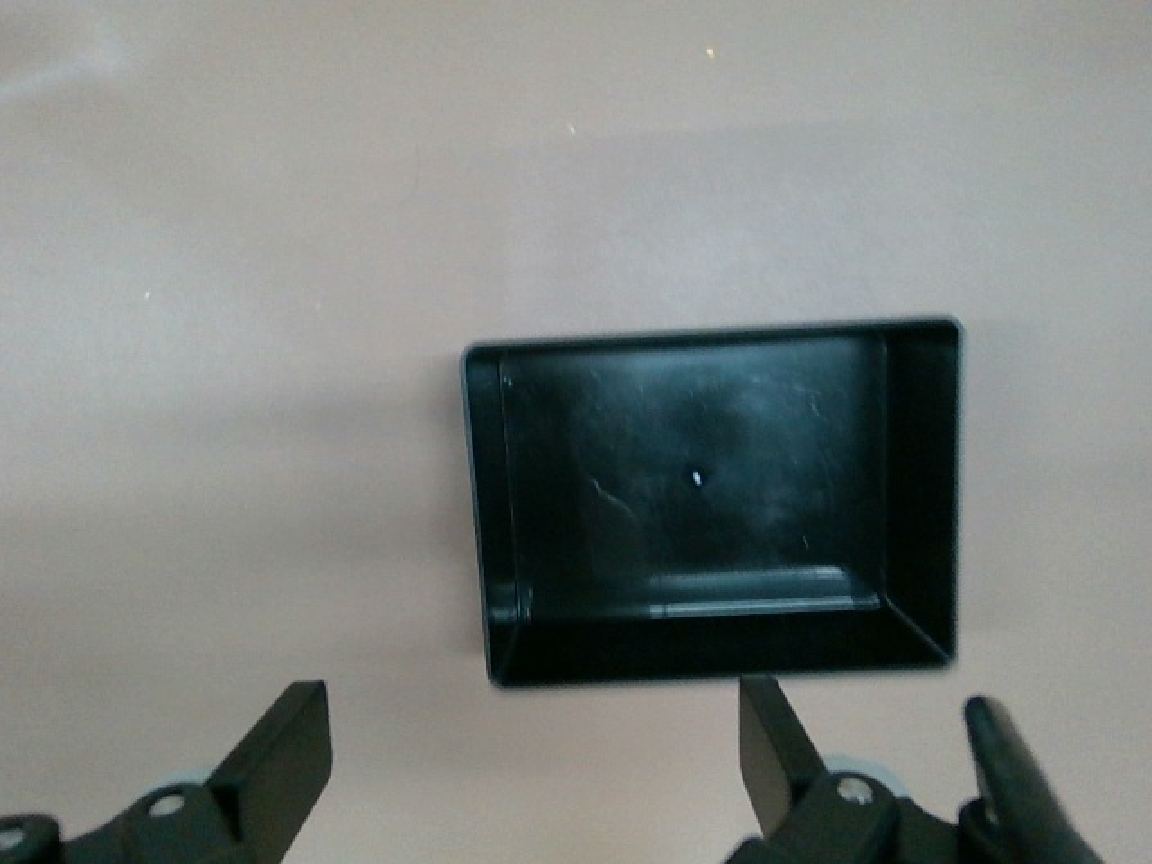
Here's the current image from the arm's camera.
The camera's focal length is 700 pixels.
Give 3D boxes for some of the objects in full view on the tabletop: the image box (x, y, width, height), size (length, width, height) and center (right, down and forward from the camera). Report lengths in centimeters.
1. black plastic tray: [463, 319, 498, 367], [33.5, 24.5, 7.9], [9.4, 4.9, 51.9] cm

